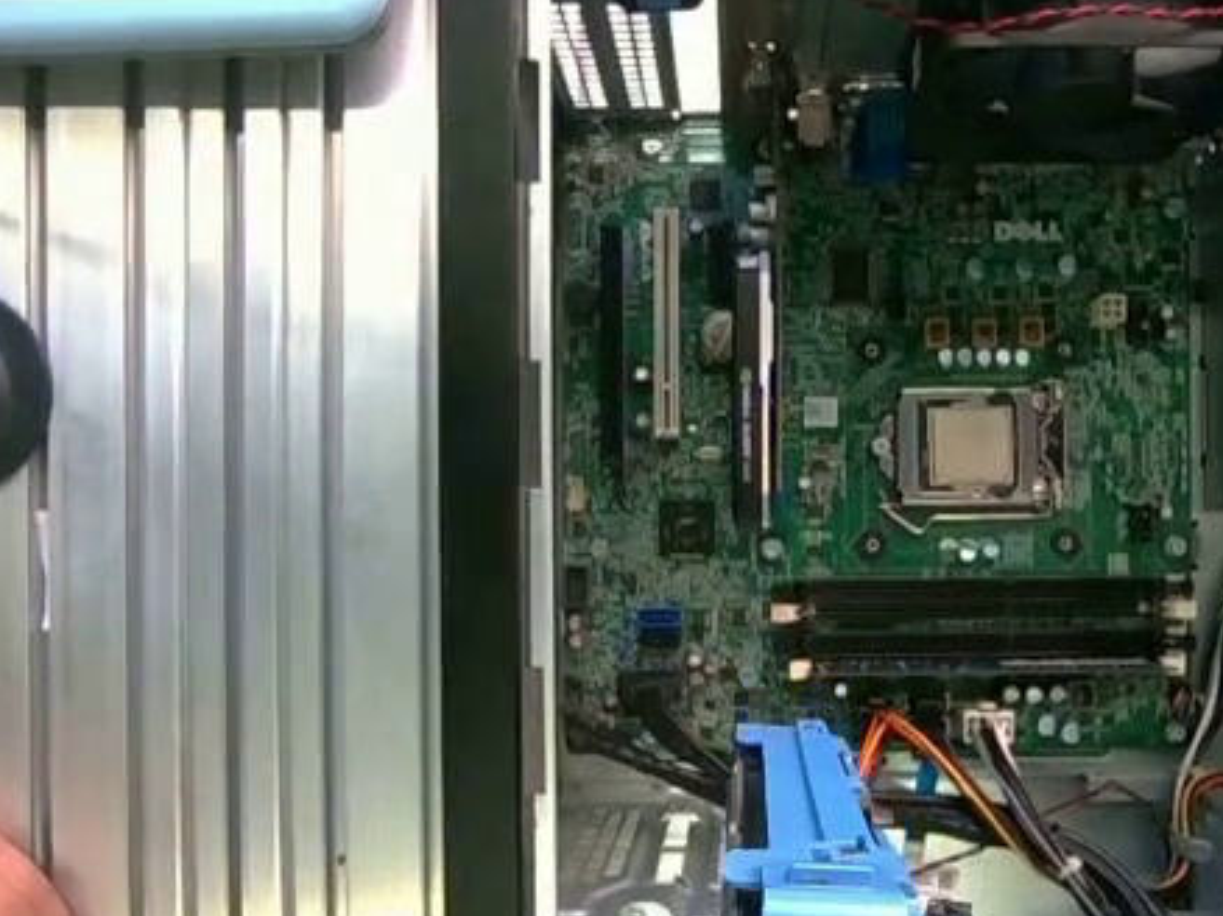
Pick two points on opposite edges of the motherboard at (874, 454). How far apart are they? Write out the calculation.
Actual size ≈ 20.6 cm
Endpoints: (867, 717), (882, 181)
Size in the image = √((882 − 867)² + (717 − 181)²) = 536 px
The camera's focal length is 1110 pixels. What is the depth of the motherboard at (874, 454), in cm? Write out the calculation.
Depth = focal length × actual size ÷ size in the image = 1110 × 20.6 ÷ 536 = 42.7 cm
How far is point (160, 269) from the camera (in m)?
0.441
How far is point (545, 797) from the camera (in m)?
0.277
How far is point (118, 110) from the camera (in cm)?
43.9
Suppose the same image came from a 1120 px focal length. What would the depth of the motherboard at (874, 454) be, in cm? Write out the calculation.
Depth = focal length × actual size ÷ size in the image = 1120 × 20.6 ÷ 536 = 43.0 cm
